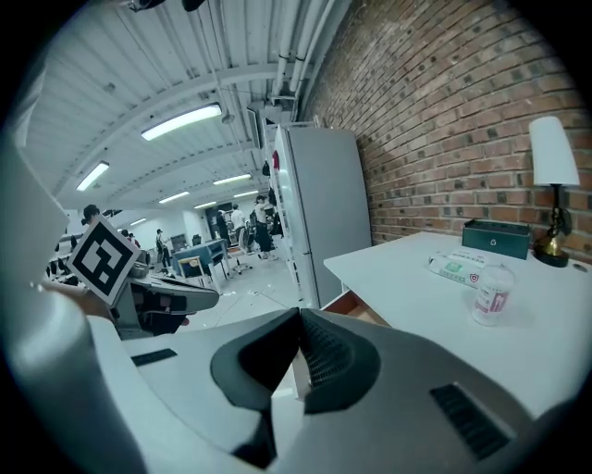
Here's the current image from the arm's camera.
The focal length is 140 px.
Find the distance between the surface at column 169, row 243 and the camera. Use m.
Approximately 4.0 m
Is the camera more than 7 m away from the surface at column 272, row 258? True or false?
False
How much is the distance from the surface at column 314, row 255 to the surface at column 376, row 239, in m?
Approximately 0.6 m
